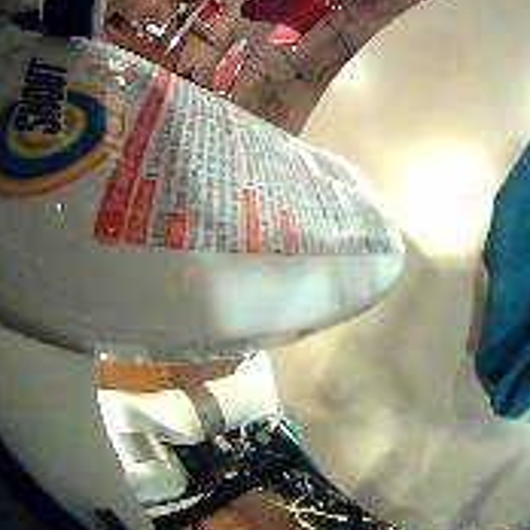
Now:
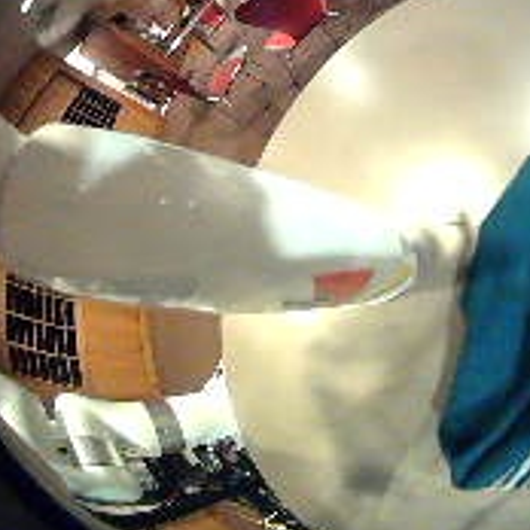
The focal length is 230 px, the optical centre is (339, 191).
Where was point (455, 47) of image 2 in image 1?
[463, 50]
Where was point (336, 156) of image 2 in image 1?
[363, 147]
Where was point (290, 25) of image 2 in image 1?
[294, 20]
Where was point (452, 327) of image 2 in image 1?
[476, 282]
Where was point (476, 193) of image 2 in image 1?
[485, 175]
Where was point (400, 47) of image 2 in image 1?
[414, 49]
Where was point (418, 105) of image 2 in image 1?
[433, 102]
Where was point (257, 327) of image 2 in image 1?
[297, 302]
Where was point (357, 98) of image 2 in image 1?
[378, 96]
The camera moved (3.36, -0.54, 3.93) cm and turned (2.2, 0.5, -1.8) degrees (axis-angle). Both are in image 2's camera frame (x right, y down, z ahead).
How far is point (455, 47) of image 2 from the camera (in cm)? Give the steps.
Match in image 1: (463, 50)
Lens distortion: too large to triangulate
Depth by eye ≈ 23.0 cm
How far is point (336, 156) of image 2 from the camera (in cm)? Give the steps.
Match in image 1: (363, 147)
Lens distortion: small
With the camera's turn undone = (363, 147) rotated by (-2.2, -0.5, 1.8) degrees = (362, 157)
Parallax in x = 362 - 336 = 26 px
Pixels from centre = 362 - 339 = 23 px
Depth = (focal length * move right - pixels from centre * move ahead) / parallax = (230 * 3.36 - 23 * 3.93) / 26 = (772.8 - 90.39) / 26 = 682.41 / 26 = 26.2 cm
